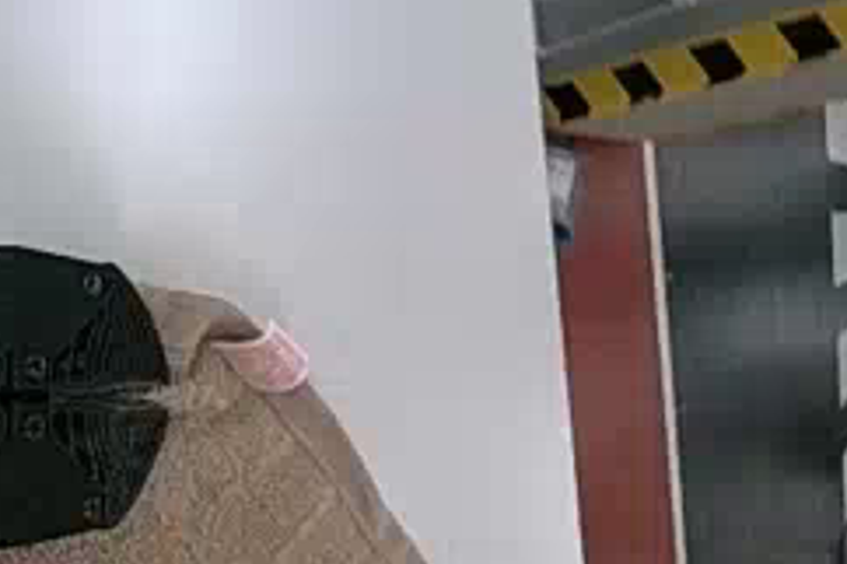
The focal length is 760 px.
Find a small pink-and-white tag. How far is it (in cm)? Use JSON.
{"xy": [267, 359], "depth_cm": 25.0}
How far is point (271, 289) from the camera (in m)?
0.261
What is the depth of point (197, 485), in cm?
23.8
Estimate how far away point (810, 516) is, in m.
4.828
